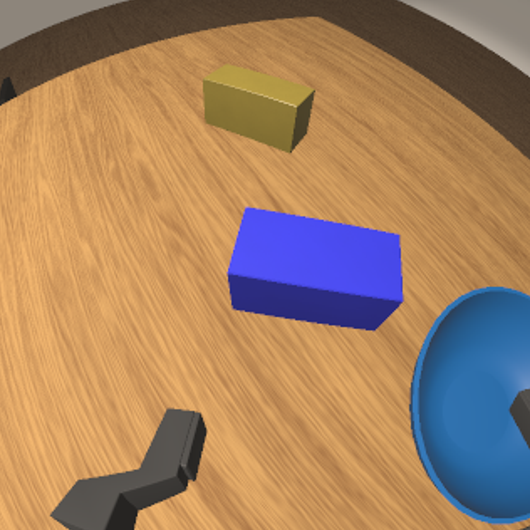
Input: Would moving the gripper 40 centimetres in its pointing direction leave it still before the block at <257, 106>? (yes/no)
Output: No
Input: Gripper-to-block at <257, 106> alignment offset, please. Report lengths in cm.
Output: Left by 5.9 centimetres, up by 9.0 centimetres
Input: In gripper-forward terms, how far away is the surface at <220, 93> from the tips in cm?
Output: 23.6 centimetres
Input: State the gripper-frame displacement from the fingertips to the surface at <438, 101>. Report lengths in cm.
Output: Right by 16.9 centimetres, up by 11.0 centimetres, forward by 39.0 centimetres
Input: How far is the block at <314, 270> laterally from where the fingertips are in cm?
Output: Left by 1.5 centimetres
